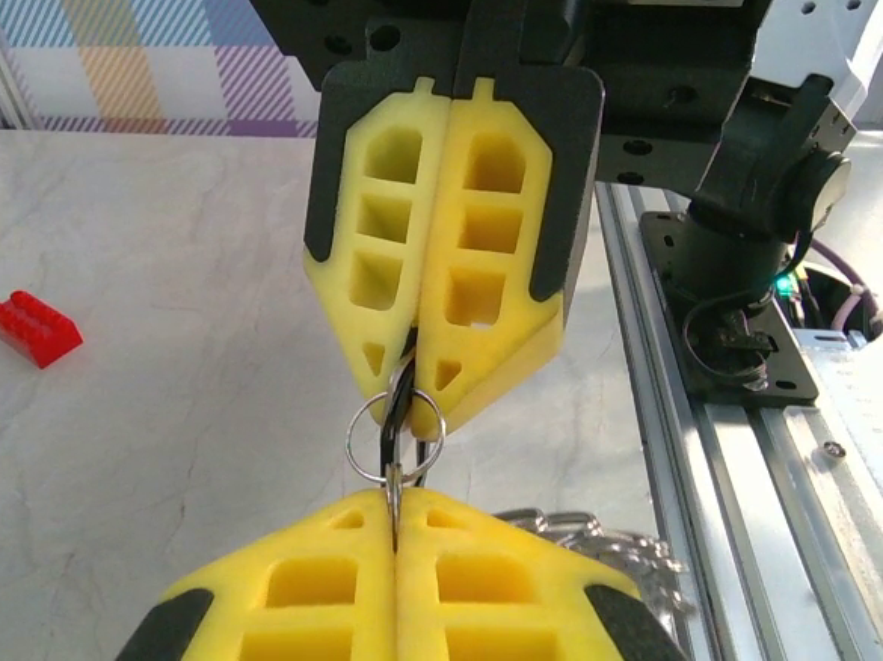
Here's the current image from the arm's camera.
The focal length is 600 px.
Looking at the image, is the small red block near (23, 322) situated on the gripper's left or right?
left
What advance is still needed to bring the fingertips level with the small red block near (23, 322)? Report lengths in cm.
27.7
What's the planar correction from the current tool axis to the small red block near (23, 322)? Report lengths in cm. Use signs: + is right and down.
[-24.4, 11.1]
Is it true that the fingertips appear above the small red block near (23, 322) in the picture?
no
